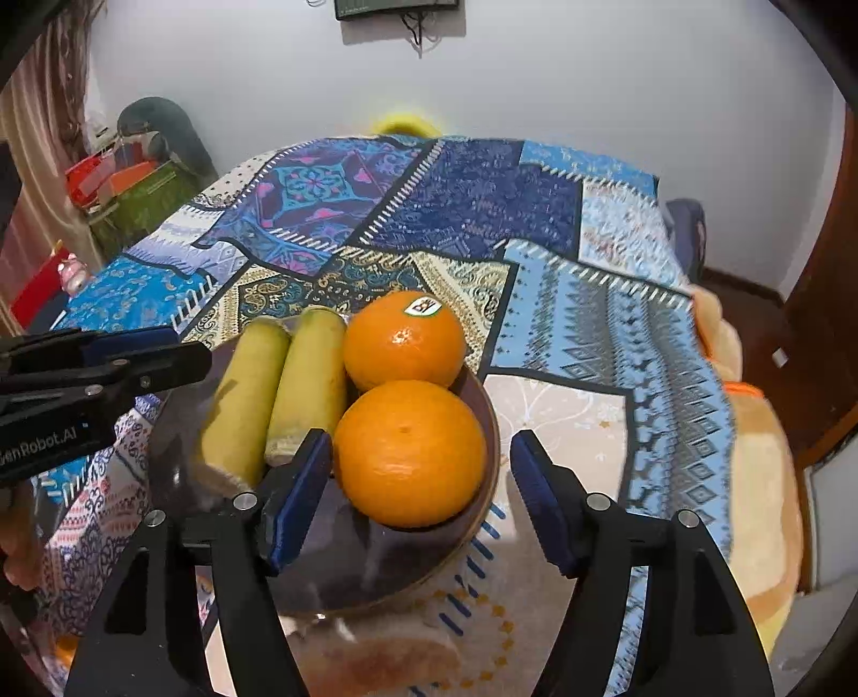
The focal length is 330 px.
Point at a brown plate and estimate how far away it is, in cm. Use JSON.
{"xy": [353, 562], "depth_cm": 11.8}
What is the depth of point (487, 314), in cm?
23.2
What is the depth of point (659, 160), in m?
0.824
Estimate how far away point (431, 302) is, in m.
0.168
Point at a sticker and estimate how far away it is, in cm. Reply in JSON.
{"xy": [424, 306], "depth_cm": 16.4}
